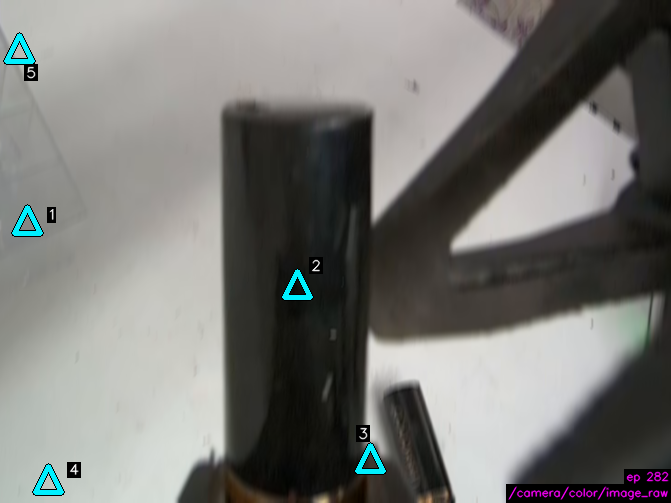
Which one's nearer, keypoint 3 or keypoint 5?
keypoint 3
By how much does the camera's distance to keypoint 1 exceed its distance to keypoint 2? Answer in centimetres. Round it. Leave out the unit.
21
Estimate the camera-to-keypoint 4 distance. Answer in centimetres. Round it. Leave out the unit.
25
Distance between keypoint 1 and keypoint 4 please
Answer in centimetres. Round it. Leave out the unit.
11
